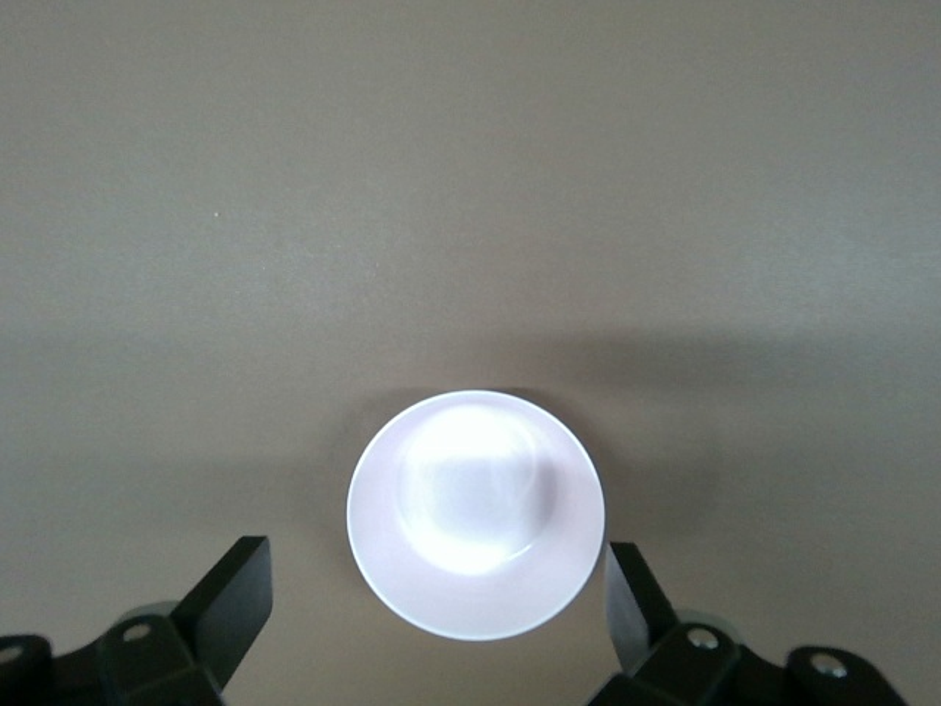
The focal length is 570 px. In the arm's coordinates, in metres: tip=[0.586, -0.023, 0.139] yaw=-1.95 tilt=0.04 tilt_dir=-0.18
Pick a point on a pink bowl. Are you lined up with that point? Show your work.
Pink bowl: pixel (474, 515)
Where the gripper would land: (458, 465)
Error right in the picture ≈ 0.008 m
Error up in the picture ≈ -0.028 m
Picture right, in the arm's axes = (cos(yaw), sin(yaw)) = (cos(-1.95), sin(-1.95)) = (-0.370, -0.929)
Picture up, in the arm's axes = (-sin(yaw), cos(yaw)) = (0.929, -0.370)
Move = error right · picture right + error up · picture up = 0.008 · (-0.370, -0.929) + (-0.028) · (0.929, -0.370) = (-0.029, 0.003) m
Target = tip + move = (0.586, -0.023) + (-0.029, 0.003) = (0.557, -0.020) m
Length of the move = √((-0.029)² + 0.003²) = 0.029 m
Lined up (within 0.02 m)? 0.029 ≥ 0.02, so no
